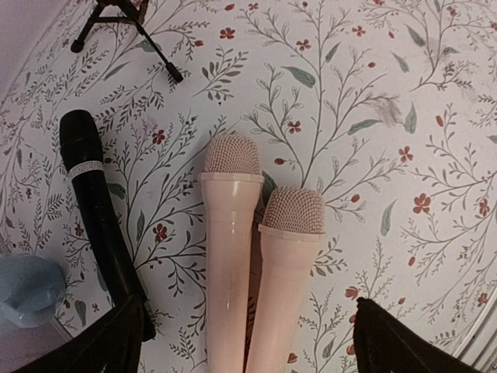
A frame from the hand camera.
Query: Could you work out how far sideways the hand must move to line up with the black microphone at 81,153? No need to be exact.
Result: left by 155 mm
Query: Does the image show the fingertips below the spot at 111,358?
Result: no
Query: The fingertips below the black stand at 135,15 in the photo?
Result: yes
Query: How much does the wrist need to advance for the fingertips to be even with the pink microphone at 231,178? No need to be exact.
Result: 100 mm
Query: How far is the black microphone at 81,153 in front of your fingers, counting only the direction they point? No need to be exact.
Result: 143 mm
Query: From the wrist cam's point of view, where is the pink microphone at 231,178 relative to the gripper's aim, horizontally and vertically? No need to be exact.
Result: left by 10 mm; up by 13 mm
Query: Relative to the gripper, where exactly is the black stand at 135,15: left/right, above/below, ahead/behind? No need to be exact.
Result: left by 124 mm; up by 153 mm; forward by 230 mm
